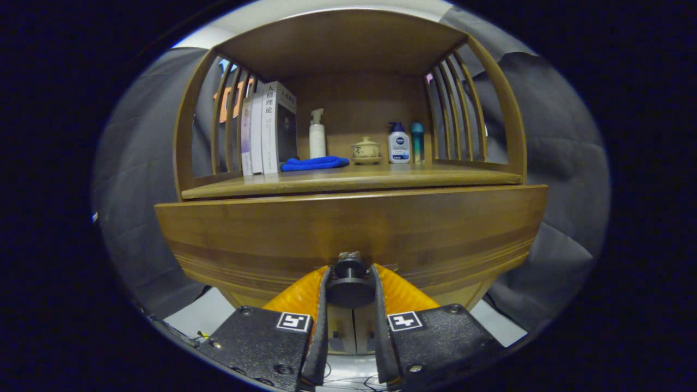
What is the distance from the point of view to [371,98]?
45.0 cm

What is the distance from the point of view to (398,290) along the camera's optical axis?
0.100 metres

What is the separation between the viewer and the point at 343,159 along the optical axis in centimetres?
43.0

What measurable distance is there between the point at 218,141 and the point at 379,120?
43.7 cm

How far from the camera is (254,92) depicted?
339 millimetres

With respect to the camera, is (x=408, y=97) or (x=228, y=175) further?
(x=408, y=97)

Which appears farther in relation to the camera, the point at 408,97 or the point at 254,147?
the point at 408,97

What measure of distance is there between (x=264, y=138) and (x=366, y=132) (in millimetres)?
290

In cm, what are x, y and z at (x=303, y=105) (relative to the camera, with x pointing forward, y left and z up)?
(45.3, 15.6, 33.4)

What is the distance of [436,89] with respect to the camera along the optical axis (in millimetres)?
379

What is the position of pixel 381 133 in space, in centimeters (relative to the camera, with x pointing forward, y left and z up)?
(48.5, -8.4, 22.6)

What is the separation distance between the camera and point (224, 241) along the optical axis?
0.150m

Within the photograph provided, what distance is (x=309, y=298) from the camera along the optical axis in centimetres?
9.1

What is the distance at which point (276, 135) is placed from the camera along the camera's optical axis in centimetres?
34.8

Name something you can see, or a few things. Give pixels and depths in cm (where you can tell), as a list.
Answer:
- countertop stand upright books (269, 128): 33.1 cm
- blue cloth (315, 163): 37.5 cm
- white lotion bottle (398, 144): 46.1 cm
- white pump bottle (318, 135): 44.5 cm
- small lidded cup (366, 149): 42.9 cm
- dark round knob (349, 283)

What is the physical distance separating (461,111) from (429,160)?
23.4cm

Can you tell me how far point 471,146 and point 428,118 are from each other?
237mm

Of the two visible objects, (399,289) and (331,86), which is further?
(331,86)
